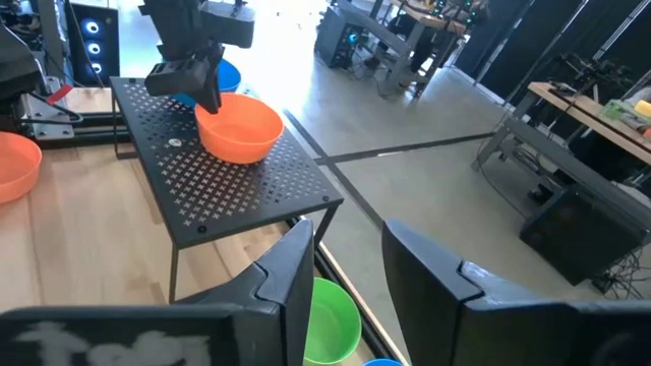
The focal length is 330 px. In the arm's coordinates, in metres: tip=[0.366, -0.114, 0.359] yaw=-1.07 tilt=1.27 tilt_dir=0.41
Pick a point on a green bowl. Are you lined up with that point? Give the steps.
Green bowl: at (331, 320)
Spot straight below the gripper: below the image
Gap right in the image ≈ 0.109 m
Gap up in the image ≈ 0.176 m
Image right, in the arm's axes = (cos(yaw), sin(yaw)) = (cos(-1.07), sin(-1.07)) = (0.480, -0.877)
Image up, in the arm's axes = (-sin(yaw), cos(yaw)) = (0.877, 0.480)
Move = gap right × image right + gap up × image up = 0.109 × (0.480, -0.877) + 0.176 × (0.877, 0.480) = (0.207, -0.011) m
Target = tip + move = (0.366, -0.114) + (0.207, -0.011) = (0.573, -0.125) m
Distance to move = √(0.207² + (-0.011)²) = 0.207 m
Lined up (within 0.02 m)? 0.207 ≥ 0.02, so no
